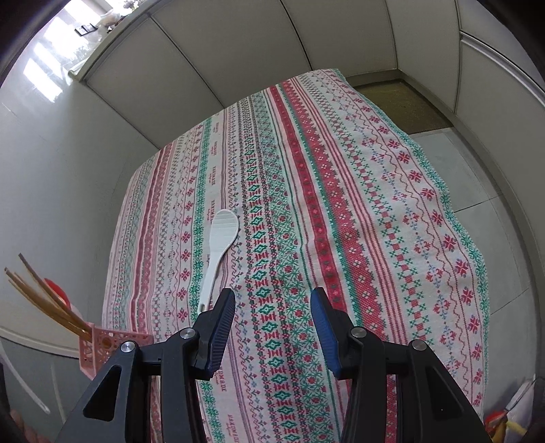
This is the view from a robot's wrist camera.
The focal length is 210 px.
Less than 10 centimeters from the camera: is that where the white plastic rice spoon @ (220, 239) is? (Y/N)
Answer: N
How far off is the patterned tablecloth @ (375, 204) from whoever took this picture? [centimeters]
Answer: 19.9 centimeters
Work out whether the spot at (368, 246) or the spot at (228, 219) is the more distant one.
Answer: the spot at (228, 219)
Does the gap between the lens and the spot at (252, 249) exceed 20 centimeters? (Y/N)
Answer: Y
In this picture, how far from the camera is the spot at (112, 306)? [centimeters]
Answer: 31.4 centimeters
camera to the spot at (149, 265) distance pls
[centimeters]
Answer: 31.1 centimeters
